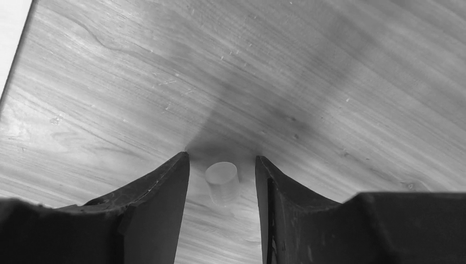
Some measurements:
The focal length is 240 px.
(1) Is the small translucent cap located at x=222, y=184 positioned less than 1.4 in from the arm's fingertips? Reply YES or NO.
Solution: YES.
